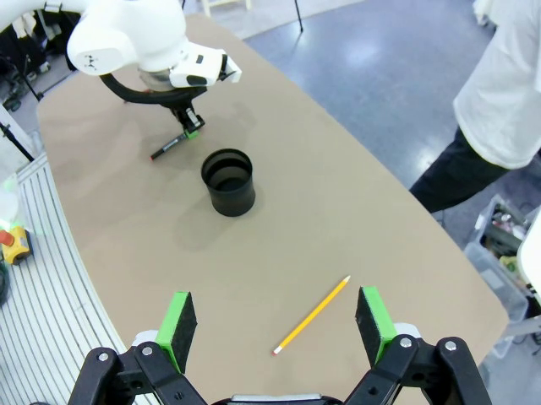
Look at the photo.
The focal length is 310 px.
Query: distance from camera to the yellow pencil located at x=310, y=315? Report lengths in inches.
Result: 18.7in.
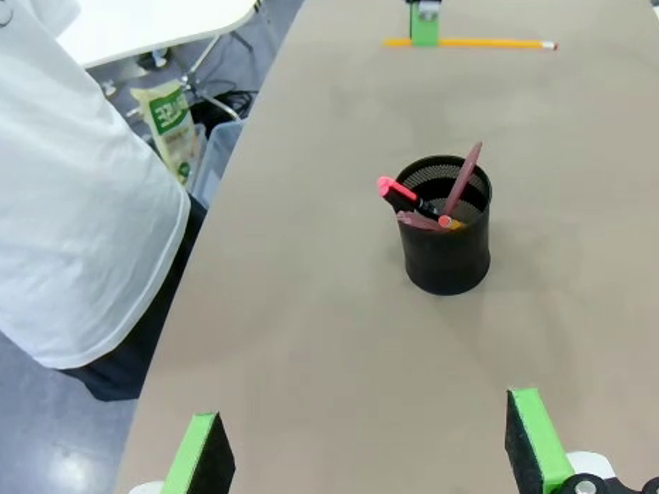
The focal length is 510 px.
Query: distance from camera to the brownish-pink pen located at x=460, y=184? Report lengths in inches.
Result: 15.5in.
